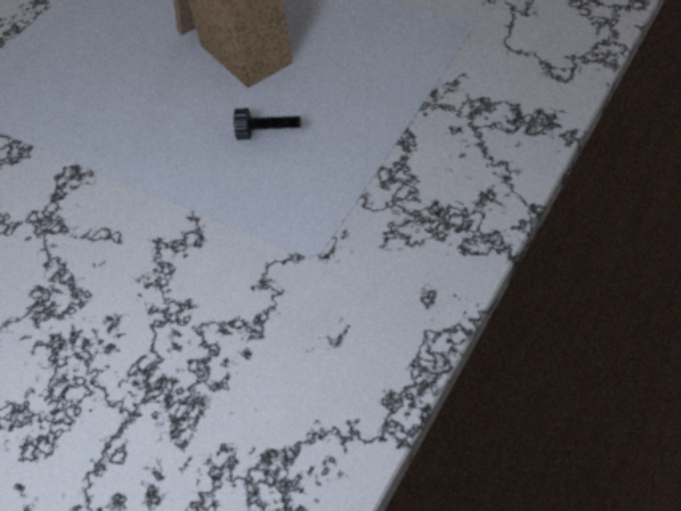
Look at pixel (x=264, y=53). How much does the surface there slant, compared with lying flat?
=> 90 degrees.
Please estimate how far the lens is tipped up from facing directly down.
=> 37 degrees.
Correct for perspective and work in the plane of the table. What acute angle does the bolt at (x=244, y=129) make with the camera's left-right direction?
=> 1 degree.
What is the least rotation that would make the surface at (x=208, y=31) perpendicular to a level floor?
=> 0 degrees.
